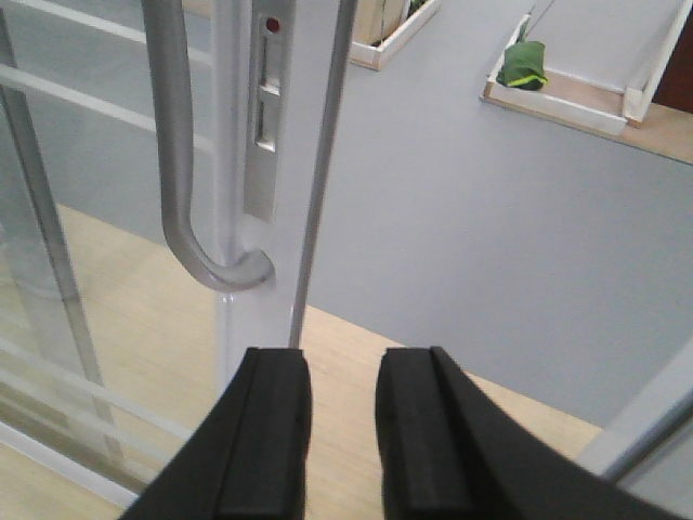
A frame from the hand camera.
Estimate how far the handle at column 173, row 161 lies from the point at column 295, row 215 in the physical scene. approximately 90 millimetres
How far off is the lock plate at column 265, row 120 from whoever took this picture? approximately 352 millimetres
If I'm looking through this camera, how far away is the handle at column 173, row 161? approximately 352 millimetres
How far away from the viewer does the point at column 527, row 195 sit? approximately 2021 millimetres
Please report the distance between the lens and the point at column 610, row 125. approximately 2596 millimetres
Would the point at column 662, row 250 be farther from the viewpoint than the point at column 230, row 437? Answer yes or no. yes
The point at column 661, row 172: more than 1500 millimetres from the lens or not? Answer yes or no. yes
